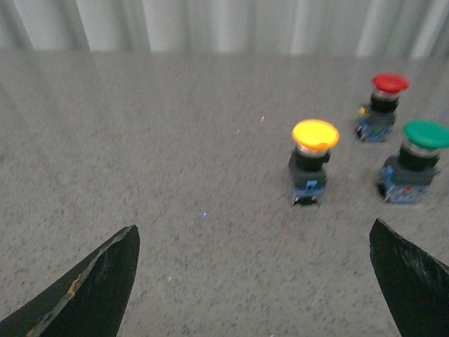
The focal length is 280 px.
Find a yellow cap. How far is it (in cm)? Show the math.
Position in the image: (316, 135)
Opposite edges: (292, 135), (339, 135)
Span in pixels = 339 - 292 = 47 px
Real span ≈ 3.9 cm
Distance from the camera = focal length * real span / span in pixels = 280 * 3.9 / 47 = 23.2 cm
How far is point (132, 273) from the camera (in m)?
0.093
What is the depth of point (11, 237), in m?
0.249
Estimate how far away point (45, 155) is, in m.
0.345
